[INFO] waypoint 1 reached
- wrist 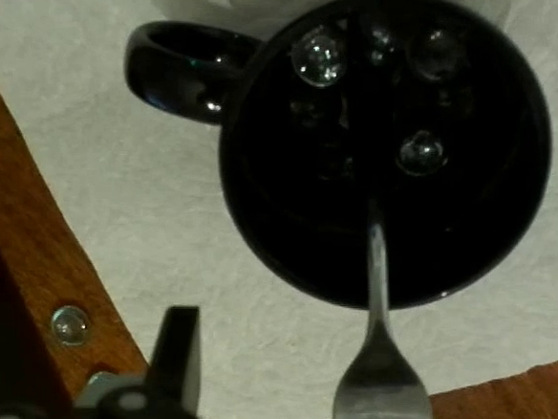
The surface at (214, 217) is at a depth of 0.287 m.
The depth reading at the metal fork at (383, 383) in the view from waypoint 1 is 0.170 m.
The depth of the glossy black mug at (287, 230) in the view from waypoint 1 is 0.199 m.
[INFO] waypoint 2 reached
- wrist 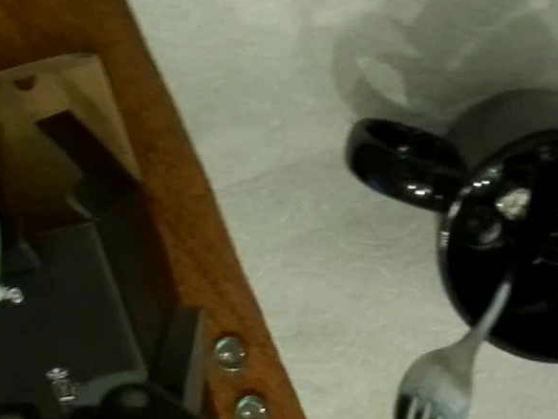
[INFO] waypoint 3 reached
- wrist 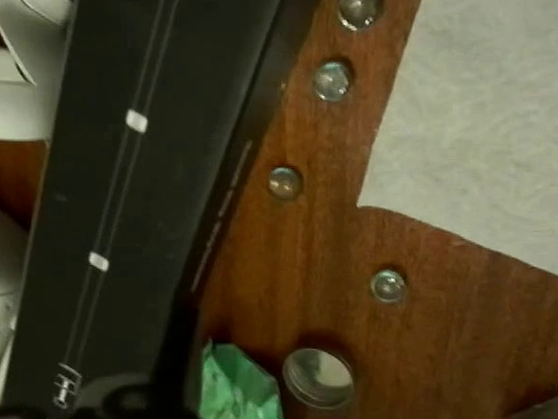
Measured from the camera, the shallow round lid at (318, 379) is 0.410 m away.
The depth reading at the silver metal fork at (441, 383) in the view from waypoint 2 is 0.223 m.
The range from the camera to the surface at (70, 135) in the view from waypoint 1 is 0.282 m.
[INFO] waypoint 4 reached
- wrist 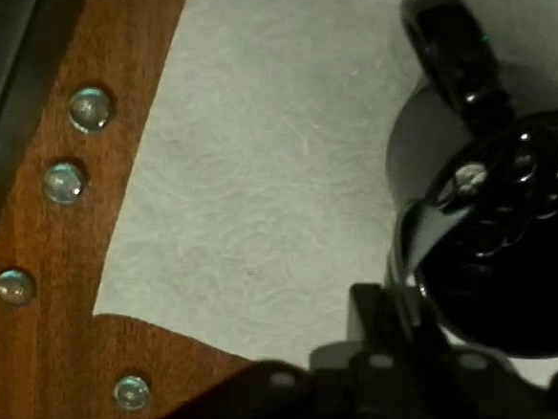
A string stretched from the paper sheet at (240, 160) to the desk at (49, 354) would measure 0.141 m.
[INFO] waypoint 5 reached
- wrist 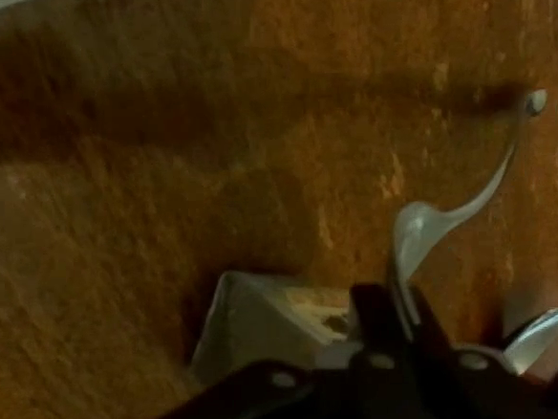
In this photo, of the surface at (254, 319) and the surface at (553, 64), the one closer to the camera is the surface at (254, 319).
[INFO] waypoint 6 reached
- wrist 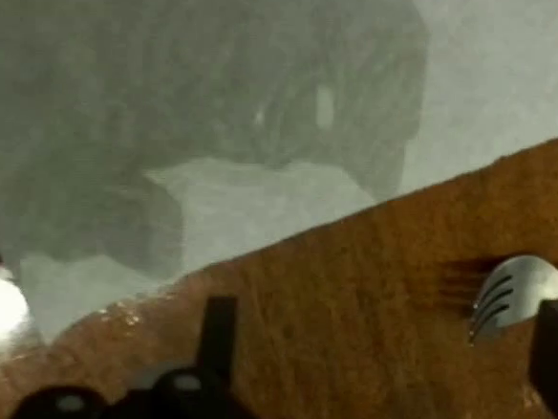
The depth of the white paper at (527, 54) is 0.227 m.
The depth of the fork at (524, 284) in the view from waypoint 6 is 0.250 m.
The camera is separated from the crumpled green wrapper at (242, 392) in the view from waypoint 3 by 0.410 m.
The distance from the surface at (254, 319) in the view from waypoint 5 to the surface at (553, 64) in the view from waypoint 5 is 0.168 m.
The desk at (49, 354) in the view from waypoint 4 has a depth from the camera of 0.343 m.
